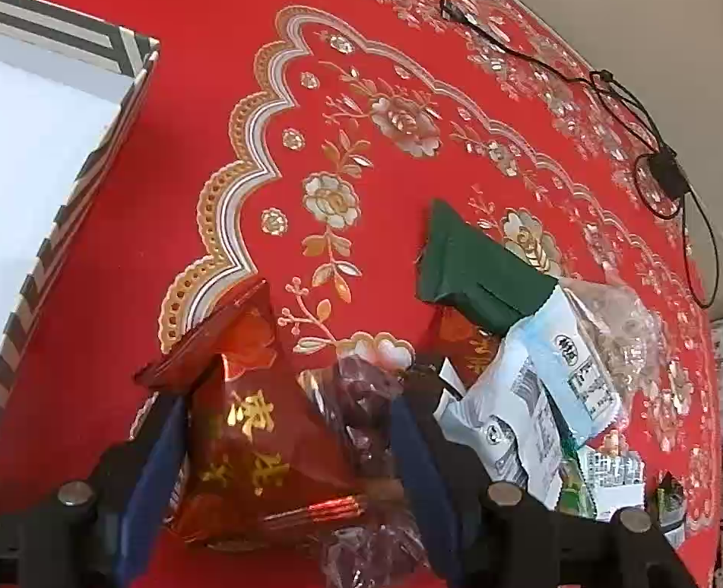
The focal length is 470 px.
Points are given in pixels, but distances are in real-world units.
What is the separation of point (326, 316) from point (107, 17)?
0.558 ft

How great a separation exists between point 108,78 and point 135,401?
0.114 metres

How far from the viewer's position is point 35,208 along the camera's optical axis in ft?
0.400

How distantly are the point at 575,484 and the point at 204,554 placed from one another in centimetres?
15.5

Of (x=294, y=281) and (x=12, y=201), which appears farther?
(x=294, y=281)

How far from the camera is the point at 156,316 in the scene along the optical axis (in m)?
0.138

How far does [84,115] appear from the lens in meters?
0.140

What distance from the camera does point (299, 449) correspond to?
0.106m

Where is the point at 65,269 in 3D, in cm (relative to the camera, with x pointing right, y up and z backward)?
(-9.2, 0.7, -12.6)

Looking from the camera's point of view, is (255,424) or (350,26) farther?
(350,26)

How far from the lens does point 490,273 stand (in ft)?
0.728

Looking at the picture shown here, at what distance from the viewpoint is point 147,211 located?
148mm

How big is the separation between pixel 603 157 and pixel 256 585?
478 millimetres

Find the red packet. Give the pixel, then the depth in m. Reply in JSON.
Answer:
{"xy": [253, 443], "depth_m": 0.103}

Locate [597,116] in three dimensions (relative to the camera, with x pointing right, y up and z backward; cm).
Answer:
(29.3, 20.7, -48.2)

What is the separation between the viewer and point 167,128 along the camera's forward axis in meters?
0.163

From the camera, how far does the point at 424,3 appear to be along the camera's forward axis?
1.089 ft

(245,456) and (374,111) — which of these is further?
(374,111)
